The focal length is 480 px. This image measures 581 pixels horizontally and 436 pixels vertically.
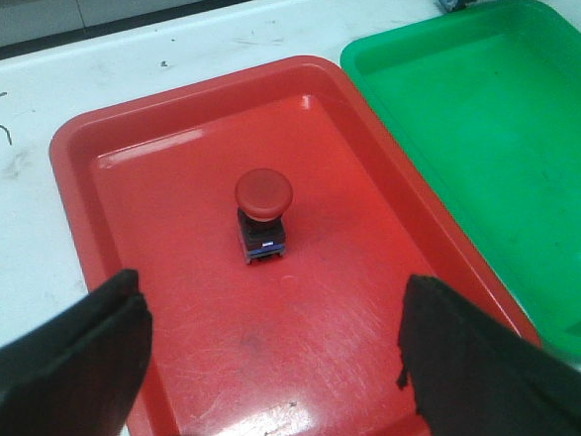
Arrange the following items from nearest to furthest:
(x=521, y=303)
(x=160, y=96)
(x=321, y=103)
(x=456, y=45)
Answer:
(x=521, y=303) → (x=160, y=96) → (x=321, y=103) → (x=456, y=45)

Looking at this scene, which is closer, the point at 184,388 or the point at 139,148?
the point at 184,388

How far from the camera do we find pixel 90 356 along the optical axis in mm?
80

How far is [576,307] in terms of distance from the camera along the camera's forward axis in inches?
14.71

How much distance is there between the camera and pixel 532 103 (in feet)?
1.58

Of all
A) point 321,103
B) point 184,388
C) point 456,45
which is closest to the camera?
point 184,388

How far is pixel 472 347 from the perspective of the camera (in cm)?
8.6

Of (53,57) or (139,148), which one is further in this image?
(53,57)

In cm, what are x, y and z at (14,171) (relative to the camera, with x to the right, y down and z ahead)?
(-22.7, -3.8, 39.8)

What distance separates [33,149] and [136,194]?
10.3 cm

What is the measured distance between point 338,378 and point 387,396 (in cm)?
3.3

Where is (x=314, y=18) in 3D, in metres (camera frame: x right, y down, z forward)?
(0.026, -0.220, 0.529)

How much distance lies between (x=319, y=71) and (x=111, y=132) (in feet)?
0.63

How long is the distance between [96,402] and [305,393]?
25.7 cm

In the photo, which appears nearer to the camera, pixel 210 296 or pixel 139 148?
pixel 210 296

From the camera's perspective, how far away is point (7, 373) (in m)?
0.07

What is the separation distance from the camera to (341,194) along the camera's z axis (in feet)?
1.34

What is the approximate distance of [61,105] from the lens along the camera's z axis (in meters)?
0.44

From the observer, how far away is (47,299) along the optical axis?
1.135 ft

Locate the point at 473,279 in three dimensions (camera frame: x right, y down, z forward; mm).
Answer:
(129, 43, 348)

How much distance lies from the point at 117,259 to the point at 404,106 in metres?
0.30

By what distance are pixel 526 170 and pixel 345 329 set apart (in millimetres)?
228

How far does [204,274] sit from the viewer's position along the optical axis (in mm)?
361
